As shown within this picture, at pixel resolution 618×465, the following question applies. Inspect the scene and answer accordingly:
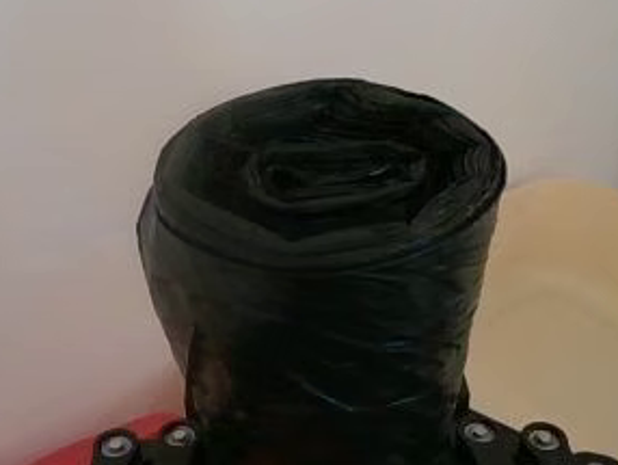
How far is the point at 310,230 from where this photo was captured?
0.376 ft

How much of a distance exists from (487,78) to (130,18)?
26.7 cm

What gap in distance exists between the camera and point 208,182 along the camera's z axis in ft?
0.395

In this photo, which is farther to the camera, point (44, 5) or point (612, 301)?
point (612, 301)

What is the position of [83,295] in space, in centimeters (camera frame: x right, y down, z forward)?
(-9.2, 2.6, 34.7)

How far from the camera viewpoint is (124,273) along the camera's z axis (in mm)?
360

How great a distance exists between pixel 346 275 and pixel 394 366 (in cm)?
2.1

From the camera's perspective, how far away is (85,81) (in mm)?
303

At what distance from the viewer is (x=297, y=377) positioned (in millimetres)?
122

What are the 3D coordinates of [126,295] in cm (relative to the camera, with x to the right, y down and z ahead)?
(-7.9, 2.7, 36.7)

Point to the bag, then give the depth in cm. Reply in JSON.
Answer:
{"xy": [323, 258], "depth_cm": 10.9}

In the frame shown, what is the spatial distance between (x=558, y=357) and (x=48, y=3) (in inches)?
17.04

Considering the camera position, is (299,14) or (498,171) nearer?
(498,171)

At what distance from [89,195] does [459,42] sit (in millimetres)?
242

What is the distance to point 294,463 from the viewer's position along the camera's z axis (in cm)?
13.5

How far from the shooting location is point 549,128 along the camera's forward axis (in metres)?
0.598

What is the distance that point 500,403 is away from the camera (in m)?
0.551

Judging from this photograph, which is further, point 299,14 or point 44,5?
point 299,14
